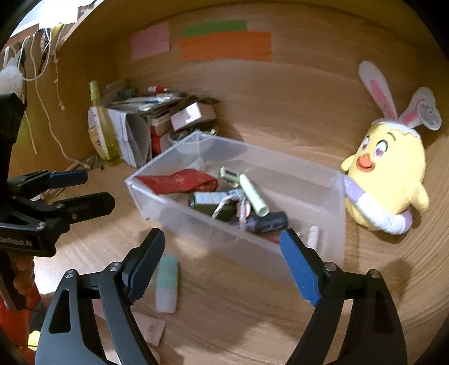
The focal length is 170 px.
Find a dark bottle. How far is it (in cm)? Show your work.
Position in the image: (266, 222)
Edge pixels: (265, 215), (267, 233)
Span in pixels = √((267 - 265)² + (233 - 215)²) = 18 px
True span ≈ 2.3 cm
Distance = focal length × true span / span in pixels = 170 × 2.3 / 18 = 21.7 cm
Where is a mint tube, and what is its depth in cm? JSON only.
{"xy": [167, 283], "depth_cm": 16.3}
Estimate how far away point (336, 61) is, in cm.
19.3
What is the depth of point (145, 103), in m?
0.301
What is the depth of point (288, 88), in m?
0.273
